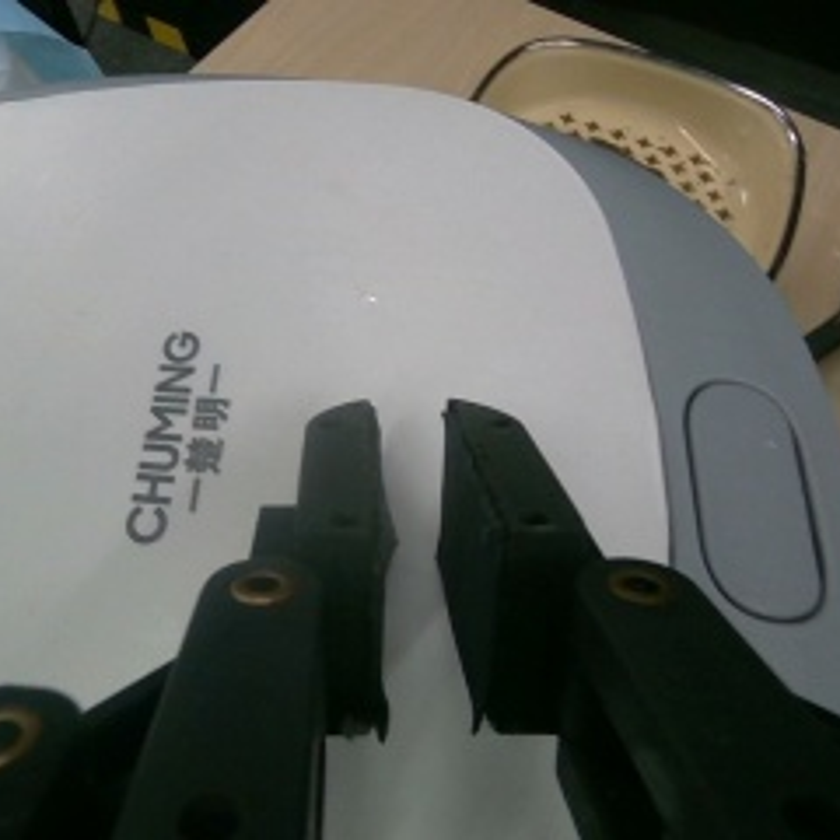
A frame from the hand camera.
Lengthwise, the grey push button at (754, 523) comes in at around 4.0 centimeters.
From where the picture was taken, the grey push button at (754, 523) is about 12.1 centimeters away.
